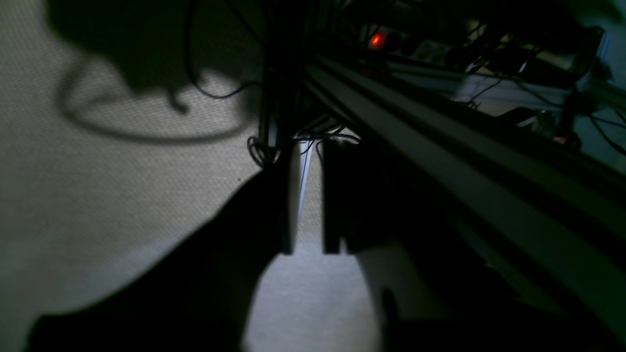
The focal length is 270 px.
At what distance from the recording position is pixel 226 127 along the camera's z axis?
630mm

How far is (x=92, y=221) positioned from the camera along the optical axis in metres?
0.675

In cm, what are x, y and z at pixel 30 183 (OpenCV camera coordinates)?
(-67.2, 1.1, 60.7)

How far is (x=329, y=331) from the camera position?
919mm

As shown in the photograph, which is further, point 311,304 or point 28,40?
point 311,304

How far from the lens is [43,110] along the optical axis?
54.8 centimetres

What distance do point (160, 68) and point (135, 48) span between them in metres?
0.054

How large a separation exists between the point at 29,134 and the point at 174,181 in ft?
0.989

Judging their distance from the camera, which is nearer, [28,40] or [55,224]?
[28,40]

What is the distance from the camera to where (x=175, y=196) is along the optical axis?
0.689 m

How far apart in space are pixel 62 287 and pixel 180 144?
57.3cm

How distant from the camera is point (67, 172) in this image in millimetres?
612

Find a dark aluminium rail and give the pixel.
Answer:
[439,146]

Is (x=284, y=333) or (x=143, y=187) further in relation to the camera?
(x=284, y=333)

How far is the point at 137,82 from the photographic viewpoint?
55.3 centimetres

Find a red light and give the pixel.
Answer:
(375, 40)

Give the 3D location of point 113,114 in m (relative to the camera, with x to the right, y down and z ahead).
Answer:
(-0.446, -0.140, 0.574)

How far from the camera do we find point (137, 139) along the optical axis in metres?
0.605

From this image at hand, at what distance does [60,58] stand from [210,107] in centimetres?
28.6
